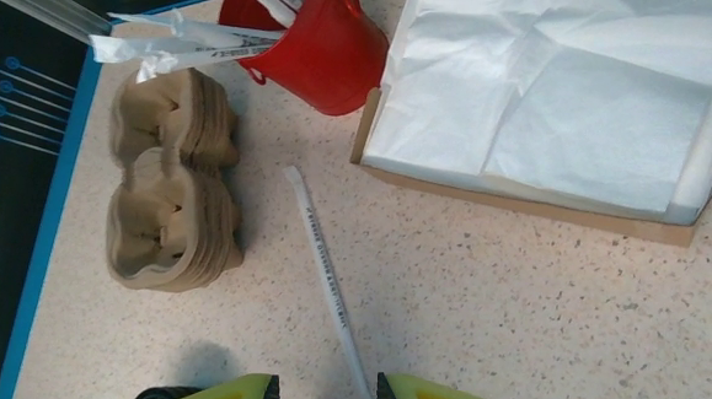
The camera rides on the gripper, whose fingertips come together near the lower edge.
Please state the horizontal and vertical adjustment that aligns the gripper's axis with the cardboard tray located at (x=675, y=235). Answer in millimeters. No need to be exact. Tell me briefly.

It's 182mm right and 45mm down in the gripper's frame.

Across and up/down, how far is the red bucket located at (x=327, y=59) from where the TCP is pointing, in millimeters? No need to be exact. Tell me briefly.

Correction is 3mm right and 19mm up.

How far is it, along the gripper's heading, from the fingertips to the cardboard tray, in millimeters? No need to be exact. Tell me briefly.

150mm.

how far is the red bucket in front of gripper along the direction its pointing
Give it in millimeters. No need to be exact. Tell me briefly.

The red bucket: 316mm.

